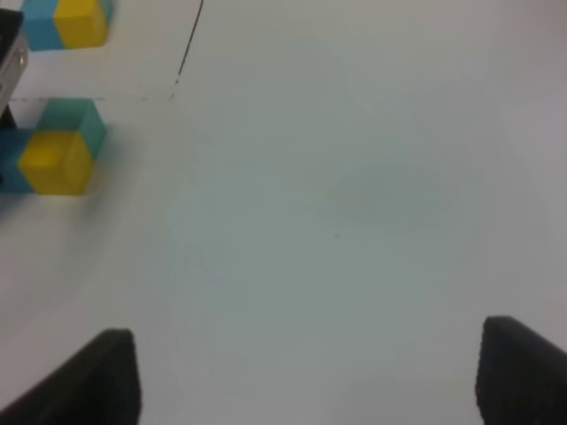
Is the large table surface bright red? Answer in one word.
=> No
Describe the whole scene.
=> A mostly empty, pale surface fills the view, with a few blue, yellow and teal blocks at the left and upper left. A dark object is partly visible at the left edge near the blocks, and a thin dark line runs near the top. Two blurry dark shapes, likely the gripper's fingers, show in the bottom corners.
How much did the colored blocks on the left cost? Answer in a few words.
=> Can't tell from the photo.
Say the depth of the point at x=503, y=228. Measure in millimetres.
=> About 404 millimetres
